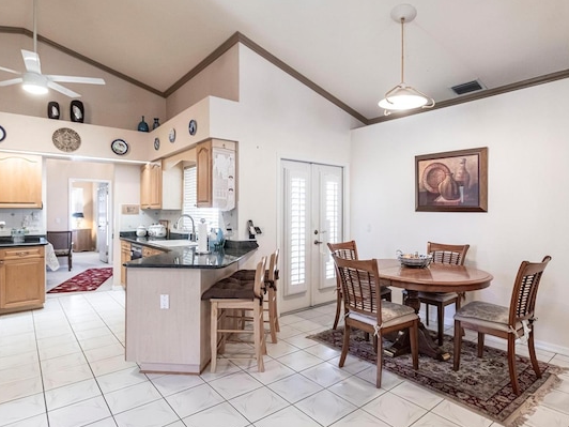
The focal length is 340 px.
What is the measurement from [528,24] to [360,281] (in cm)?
273

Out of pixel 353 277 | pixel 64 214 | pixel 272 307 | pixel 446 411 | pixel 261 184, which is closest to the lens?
pixel 446 411

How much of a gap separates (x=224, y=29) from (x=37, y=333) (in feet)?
13.4

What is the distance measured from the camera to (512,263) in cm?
349

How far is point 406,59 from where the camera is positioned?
12.4ft

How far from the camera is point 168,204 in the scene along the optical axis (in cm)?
549

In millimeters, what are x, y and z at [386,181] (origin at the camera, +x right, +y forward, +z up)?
(1447, 4723, 454)

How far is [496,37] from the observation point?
3.16 meters

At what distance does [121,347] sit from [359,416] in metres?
2.50

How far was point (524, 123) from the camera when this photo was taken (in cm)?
340

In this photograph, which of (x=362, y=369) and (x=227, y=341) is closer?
(x=362, y=369)

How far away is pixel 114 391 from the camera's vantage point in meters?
2.62

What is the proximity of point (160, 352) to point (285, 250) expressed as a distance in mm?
2063

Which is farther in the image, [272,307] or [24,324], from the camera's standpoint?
[24,324]

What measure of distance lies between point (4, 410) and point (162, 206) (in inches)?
135

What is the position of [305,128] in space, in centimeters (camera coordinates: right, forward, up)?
(29, 469, 117)

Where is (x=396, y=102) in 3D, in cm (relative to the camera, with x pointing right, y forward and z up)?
(102, 304, 101)

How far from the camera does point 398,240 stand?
15.0ft

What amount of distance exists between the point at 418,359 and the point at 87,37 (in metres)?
5.86

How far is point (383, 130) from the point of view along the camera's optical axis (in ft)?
15.6

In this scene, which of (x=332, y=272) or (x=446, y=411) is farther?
(x=332, y=272)

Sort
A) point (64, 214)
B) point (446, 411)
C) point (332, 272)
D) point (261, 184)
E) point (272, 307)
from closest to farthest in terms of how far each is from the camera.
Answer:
point (446, 411), point (272, 307), point (261, 184), point (332, 272), point (64, 214)

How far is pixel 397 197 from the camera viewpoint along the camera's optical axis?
4.58 meters
